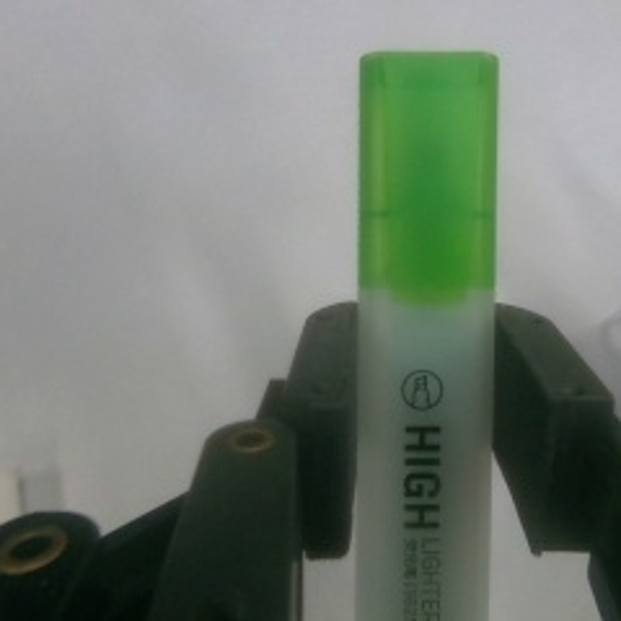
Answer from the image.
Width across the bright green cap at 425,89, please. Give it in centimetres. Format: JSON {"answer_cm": 1.8}
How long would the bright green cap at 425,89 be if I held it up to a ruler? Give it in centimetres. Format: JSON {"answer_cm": 3.3}
